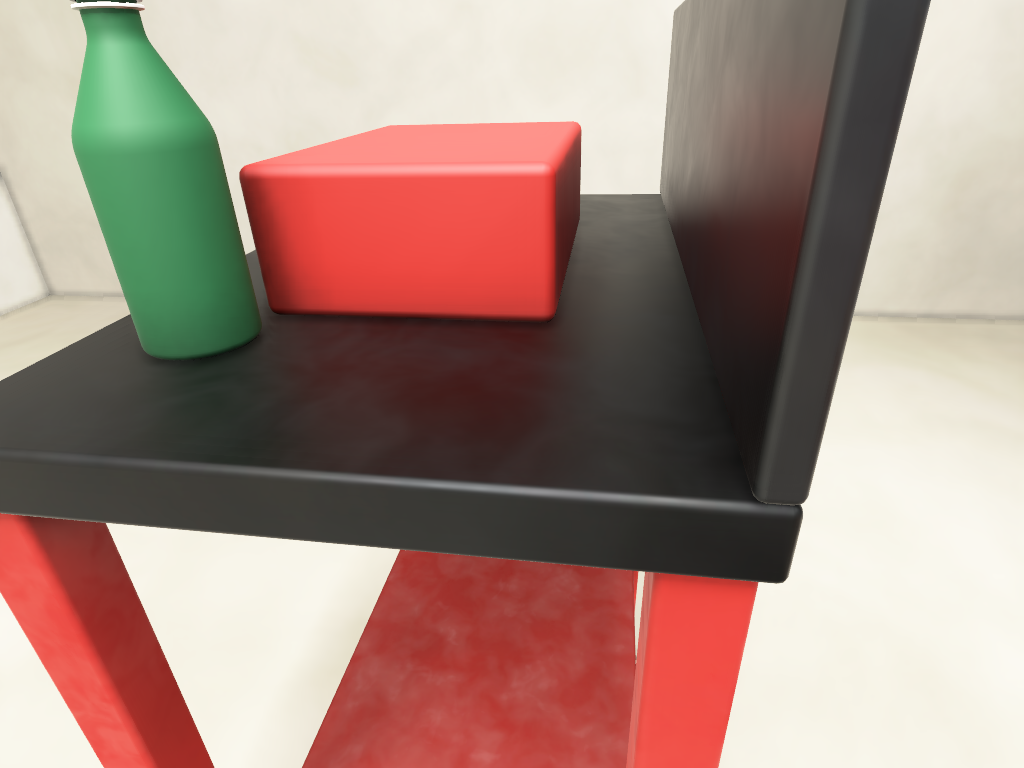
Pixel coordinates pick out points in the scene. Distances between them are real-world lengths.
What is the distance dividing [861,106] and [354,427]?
0.753ft

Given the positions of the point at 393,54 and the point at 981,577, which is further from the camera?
the point at 393,54

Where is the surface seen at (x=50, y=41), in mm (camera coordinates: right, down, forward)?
(-1881, -1396, 2460)

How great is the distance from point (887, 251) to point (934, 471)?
3.761ft

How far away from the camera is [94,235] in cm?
284.6

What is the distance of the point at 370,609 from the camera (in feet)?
3.946

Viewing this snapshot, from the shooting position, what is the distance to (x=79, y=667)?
0.364 m

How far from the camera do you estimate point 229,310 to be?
35.7cm

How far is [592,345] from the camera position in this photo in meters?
0.360

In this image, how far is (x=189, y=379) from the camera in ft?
1.105

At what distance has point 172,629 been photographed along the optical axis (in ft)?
3.854

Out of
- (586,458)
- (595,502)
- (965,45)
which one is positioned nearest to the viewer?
(595,502)

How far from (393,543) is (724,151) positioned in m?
0.258

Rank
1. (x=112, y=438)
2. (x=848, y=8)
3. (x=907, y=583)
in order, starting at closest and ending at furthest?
1. (x=848, y=8)
2. (x=112, y=438)
3. (x=907, y=583)

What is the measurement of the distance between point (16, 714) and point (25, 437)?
43.30 inches

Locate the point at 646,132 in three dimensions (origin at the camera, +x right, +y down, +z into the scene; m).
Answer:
(0.506, -0.947, 2.272)

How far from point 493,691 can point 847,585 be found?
83.5 centimetres

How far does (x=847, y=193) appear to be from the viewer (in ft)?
0.562

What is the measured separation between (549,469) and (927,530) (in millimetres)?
1459

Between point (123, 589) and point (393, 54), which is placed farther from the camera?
point (393, 54)

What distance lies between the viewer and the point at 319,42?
7.558 ft

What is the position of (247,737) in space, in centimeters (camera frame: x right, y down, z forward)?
(-42.9, 57.3, 97.8)

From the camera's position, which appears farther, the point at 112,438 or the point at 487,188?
the point at 487,188
